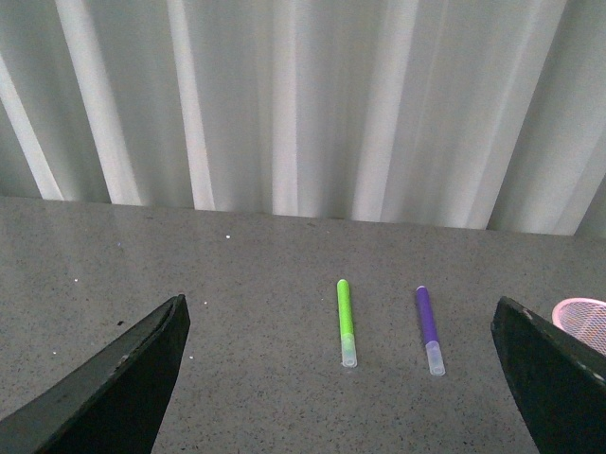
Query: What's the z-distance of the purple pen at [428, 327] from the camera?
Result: 45.1 cm
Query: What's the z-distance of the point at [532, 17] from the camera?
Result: 49.1 cm
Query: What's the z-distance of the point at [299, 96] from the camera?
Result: 56.8 cm
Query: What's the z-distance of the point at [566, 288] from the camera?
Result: 54.6 cm
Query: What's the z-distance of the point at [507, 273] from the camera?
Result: 56.9 cm
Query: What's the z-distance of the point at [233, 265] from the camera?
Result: 55.7 cm
